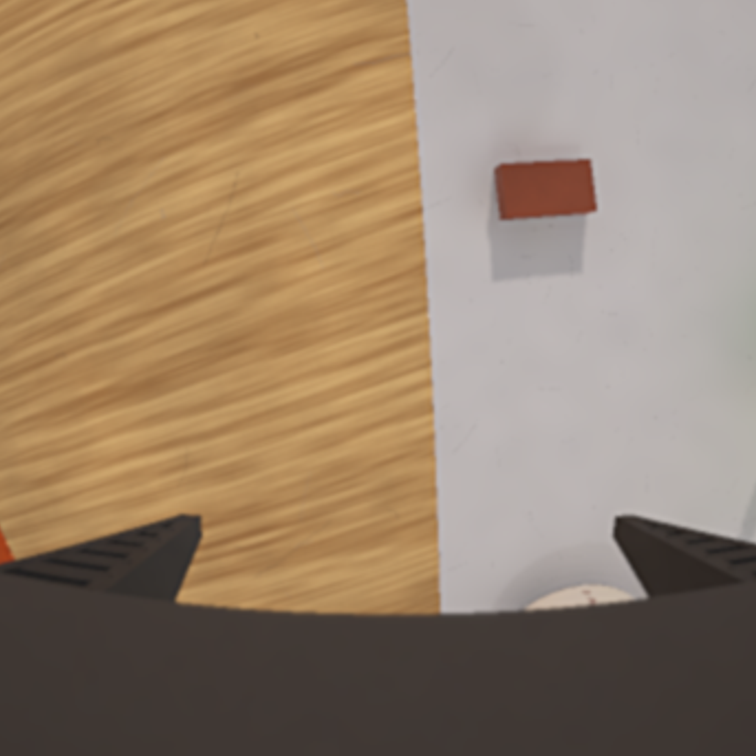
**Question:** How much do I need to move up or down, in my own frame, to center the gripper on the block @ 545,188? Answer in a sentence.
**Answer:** Jog 8.5 cm up.

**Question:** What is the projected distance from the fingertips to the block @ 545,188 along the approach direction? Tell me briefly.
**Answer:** Approx. 11.5 cm.

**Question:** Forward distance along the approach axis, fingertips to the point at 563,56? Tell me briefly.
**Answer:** Approximately 12.8 cm.

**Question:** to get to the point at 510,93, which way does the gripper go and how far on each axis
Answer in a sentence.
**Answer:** Travel 5.0 cm to the right, 12.7 cm up and 12.8 cm forward.

